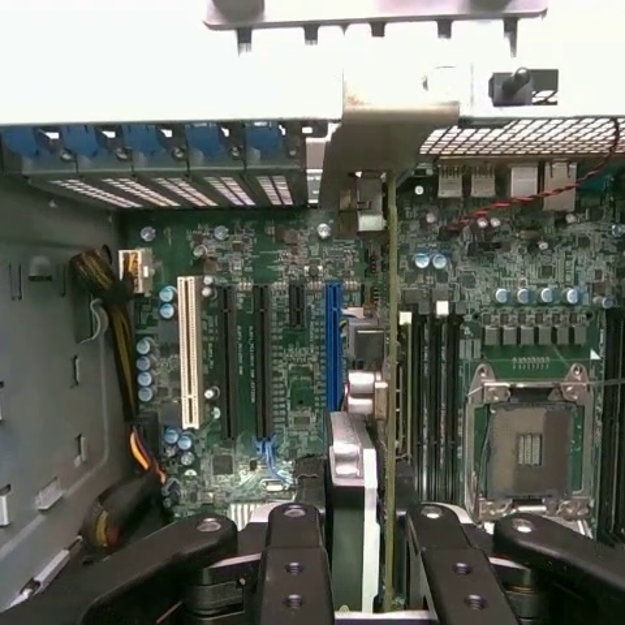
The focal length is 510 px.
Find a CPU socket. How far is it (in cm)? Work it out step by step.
Pixel: (531, 449)
Opposite edges: (465, 442), (591, 442)
Span in the image = 591 − 465 = 126 px
True span ≈ 7.5 cm
Distance from the camera = focal length × true span ÷ span in the image = 510 × 7.5 ÷ 126 = 30.4 cm
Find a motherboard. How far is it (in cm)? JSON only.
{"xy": [284, 430], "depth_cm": 29.8}
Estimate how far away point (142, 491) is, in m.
0.243
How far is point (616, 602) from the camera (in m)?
0.082
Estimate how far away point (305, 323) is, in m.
0.293
